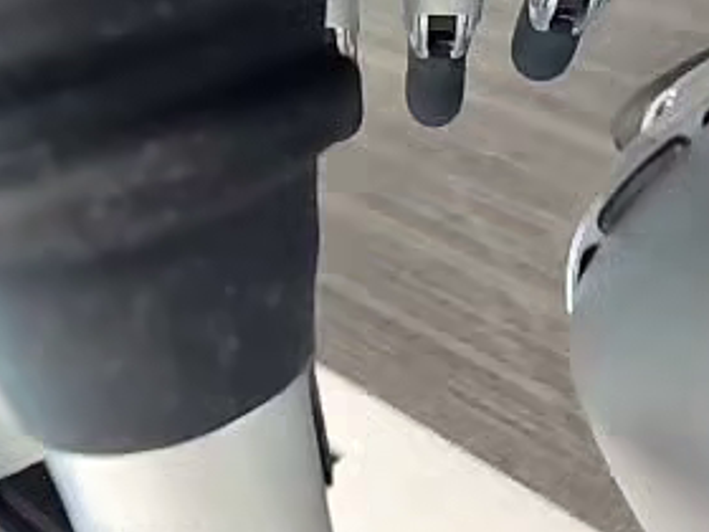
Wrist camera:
Tell which is farther away: pixel 224,353 or pixel 517,330.
Pixel 517,330.

Say the depth of pixel 257,214. I need it in millimetres.
62 millimeters.

Find the distance between pixel 517,330 and pixel 257,214. I need it in millimetres.
756 millimeters.

What's the distance from my viewpoint to pixel 457,219? I need it in millimetres.
790 millimeters.

